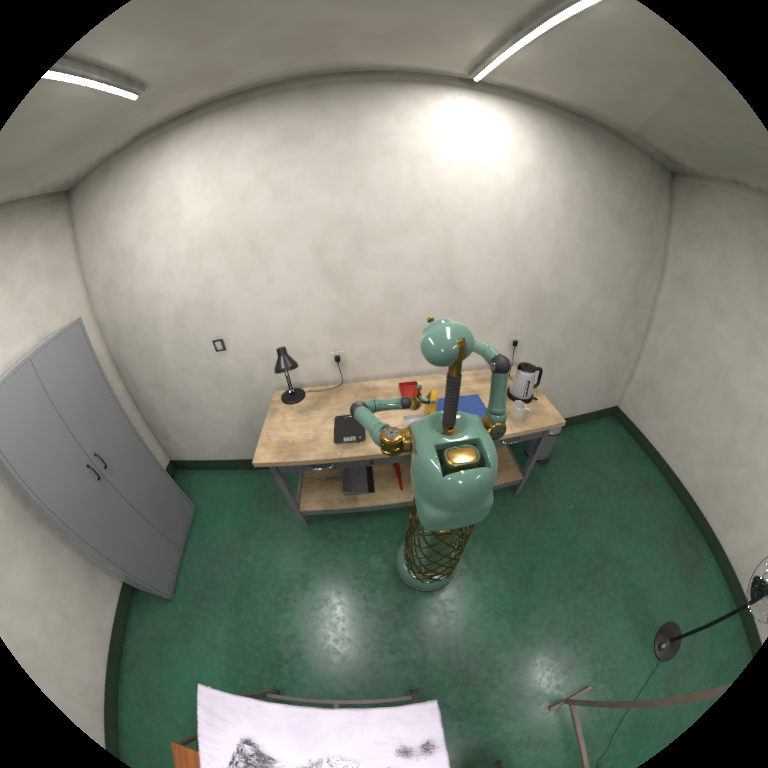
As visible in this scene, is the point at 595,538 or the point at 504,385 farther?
the point at 595,538

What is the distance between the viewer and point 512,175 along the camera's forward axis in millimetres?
1179

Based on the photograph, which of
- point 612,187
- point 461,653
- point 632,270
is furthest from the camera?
point 632,270

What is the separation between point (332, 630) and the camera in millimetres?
1186

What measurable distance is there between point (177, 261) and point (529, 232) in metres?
2.18

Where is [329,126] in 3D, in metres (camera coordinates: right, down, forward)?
(-0.281, -1.327, 0.971)

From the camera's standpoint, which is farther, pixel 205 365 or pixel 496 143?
pixel 205 365

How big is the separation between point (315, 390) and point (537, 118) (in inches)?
91.94

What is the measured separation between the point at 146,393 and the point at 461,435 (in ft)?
7.81

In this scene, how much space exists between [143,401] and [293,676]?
2.34m

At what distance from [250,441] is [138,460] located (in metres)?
0.96

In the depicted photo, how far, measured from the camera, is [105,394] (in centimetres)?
108.6

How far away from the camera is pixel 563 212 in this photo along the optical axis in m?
1.30

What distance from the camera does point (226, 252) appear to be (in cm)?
128.2

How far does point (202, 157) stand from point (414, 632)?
2977 mm

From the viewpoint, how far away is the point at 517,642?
100.0cm

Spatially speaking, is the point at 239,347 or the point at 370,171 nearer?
the point at 370,171

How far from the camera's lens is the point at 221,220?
1.17 metres

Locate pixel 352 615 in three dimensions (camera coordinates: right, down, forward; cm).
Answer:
(-19.3, 141.9, 127.6)

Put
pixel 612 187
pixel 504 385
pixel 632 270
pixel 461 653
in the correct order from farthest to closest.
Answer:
1. pixel 632 270
2. pixel 612 187
3. pixel 461 653
4. pixel 504 385

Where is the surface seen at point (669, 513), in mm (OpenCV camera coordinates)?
(2618, 1188, 1353)

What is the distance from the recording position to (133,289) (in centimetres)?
125.2

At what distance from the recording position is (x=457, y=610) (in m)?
1.26
